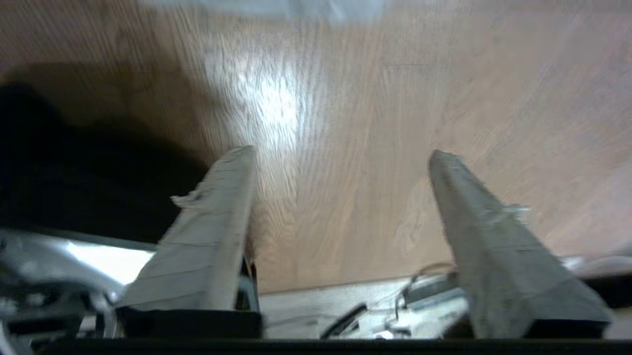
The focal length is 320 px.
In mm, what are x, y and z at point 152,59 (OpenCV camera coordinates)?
(-217, -159, 417)

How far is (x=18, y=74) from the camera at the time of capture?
1.342 feet

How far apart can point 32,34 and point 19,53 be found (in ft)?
0.121

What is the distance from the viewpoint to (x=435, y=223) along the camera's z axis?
824 mm

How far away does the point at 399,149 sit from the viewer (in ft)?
1.991

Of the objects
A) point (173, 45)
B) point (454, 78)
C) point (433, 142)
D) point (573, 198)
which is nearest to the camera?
point (173, 45)

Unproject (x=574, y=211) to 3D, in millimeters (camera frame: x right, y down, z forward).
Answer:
(719, 88, 880)

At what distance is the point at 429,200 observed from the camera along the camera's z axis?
2.443 ft

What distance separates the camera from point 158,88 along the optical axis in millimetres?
448

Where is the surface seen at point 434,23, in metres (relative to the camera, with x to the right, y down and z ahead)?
(0.159, -0.214, 0.430)

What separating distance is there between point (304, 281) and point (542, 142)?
715mm

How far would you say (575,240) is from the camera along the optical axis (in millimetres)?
1027

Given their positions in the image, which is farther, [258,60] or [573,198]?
[573,198]

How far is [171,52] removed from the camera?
16.21 inches

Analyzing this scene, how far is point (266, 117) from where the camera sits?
51.0 cm

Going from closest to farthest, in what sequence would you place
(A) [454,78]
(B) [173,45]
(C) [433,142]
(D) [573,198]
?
(B) [173,45] → (A) [454,78] → (C) [433,142] → (D) [573,198]

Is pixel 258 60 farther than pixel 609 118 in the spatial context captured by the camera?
No

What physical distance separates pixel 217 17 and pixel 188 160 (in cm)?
25.5

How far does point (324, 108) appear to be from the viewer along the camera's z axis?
51.1 centimetres

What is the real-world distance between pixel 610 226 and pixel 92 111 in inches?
53.84

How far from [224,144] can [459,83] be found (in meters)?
0.399

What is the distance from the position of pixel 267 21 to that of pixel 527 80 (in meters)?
0.432

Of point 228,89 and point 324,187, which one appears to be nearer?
point 228,89
